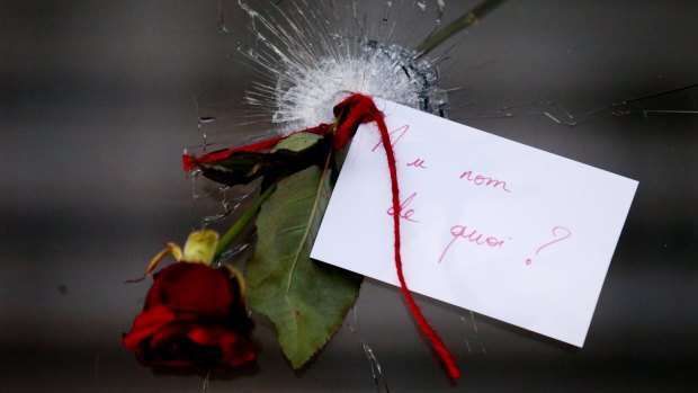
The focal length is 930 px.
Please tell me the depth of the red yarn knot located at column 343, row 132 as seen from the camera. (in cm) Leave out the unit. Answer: 35.0
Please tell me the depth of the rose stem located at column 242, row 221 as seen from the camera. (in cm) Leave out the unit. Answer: 34.2
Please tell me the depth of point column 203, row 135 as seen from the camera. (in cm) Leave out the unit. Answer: 37.1
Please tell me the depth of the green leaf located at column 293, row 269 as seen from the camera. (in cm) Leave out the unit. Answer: 34.1
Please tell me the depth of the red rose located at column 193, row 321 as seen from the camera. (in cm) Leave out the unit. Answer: 30.8
